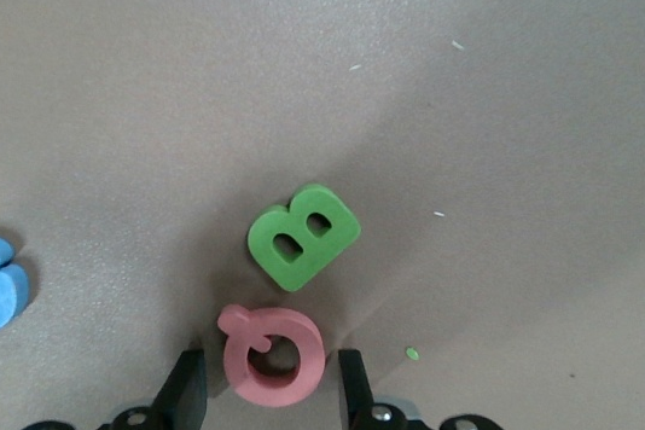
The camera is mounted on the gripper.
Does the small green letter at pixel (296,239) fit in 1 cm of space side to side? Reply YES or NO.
NO.
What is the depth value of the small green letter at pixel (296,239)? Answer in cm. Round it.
14 cm.
